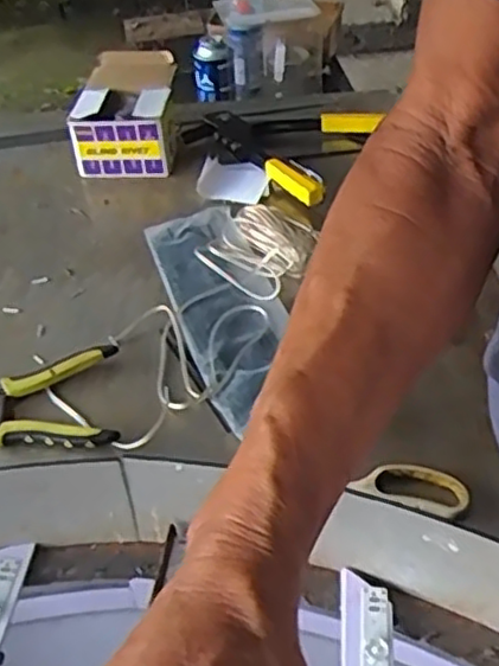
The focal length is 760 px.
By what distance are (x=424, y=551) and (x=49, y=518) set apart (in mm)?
214

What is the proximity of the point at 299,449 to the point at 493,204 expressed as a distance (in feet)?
0.544

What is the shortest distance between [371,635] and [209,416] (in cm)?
26.4

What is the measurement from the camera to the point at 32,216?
2.956 ft

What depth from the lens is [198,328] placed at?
0.718 meters

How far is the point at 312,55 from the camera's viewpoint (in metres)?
1.315

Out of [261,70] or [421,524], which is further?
[261,70]

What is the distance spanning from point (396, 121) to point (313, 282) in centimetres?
9.4

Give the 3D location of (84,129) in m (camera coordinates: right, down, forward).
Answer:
(-0.197, -0.244, 0.893)

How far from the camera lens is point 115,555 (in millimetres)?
468

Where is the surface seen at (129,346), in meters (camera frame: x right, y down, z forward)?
(-0.112, 0.012, 0.713)

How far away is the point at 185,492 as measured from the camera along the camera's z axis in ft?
1.427

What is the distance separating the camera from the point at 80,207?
0.903m

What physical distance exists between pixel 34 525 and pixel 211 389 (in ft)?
0.746

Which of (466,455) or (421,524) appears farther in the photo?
(466,455)

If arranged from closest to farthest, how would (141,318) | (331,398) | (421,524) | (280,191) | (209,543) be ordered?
(209,543)
(331,398)
(421,524)
(141,318)
(280,191)

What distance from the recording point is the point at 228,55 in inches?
49.27

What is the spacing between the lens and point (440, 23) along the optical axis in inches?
12.70

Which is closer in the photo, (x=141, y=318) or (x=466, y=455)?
(x=466, y=455)

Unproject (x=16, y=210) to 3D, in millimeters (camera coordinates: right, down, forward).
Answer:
(-282, -149, 911)

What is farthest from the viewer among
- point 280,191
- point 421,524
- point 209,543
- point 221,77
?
point 221,77

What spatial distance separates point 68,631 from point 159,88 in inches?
25.31

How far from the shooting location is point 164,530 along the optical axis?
1.506ft
